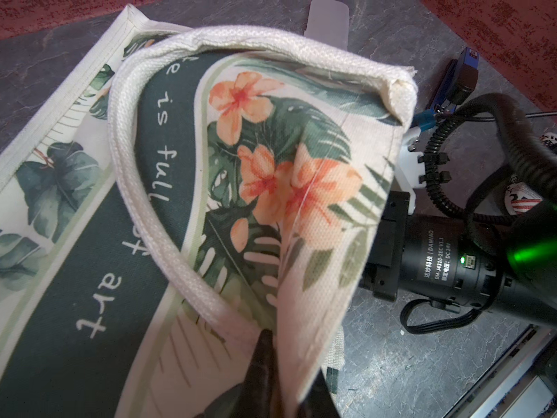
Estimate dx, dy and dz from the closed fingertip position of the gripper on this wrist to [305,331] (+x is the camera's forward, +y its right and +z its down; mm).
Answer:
(-25, 6, -15)

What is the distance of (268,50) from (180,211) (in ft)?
0.328

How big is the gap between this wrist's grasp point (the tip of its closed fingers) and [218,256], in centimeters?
5.0

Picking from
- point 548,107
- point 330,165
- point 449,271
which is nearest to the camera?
point 330,165

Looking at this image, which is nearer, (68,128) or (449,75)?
(68,128)

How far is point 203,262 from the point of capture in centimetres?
12.3

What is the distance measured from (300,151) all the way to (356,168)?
2.4 cm

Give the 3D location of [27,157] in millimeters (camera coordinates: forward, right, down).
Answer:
(196, -206, -39)

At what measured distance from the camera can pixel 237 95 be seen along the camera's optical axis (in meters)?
0.131

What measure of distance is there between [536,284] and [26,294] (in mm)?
273

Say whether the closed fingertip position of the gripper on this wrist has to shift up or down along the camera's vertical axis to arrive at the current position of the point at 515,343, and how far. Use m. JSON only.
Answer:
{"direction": "down", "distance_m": 0.095}

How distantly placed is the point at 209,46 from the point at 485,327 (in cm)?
38.4

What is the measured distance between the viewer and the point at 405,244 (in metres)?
0.157

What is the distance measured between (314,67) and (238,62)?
4.8 centimetres

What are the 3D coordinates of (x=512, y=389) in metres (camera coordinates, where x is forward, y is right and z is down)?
(0.248, 0.253, 0.182)

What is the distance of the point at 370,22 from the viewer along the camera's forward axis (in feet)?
1.504

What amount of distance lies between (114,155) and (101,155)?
0.080 feet

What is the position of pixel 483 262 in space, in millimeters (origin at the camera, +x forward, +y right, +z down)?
(143, 128, 31)

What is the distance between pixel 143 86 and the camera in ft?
0.534

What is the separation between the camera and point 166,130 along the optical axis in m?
0.152

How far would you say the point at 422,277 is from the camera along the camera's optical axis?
0.505ft

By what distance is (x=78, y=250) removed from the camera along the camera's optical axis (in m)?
0.141

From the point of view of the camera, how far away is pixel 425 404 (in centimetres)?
23.8

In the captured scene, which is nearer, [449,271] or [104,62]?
[449,271]

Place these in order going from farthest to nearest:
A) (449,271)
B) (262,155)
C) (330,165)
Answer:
(449,271) → (262,155) → (330,165)

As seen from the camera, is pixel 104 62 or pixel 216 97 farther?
pixel 104 62

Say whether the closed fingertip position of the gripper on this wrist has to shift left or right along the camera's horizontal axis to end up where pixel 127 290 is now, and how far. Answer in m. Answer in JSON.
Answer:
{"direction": "left", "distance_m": 0.082}
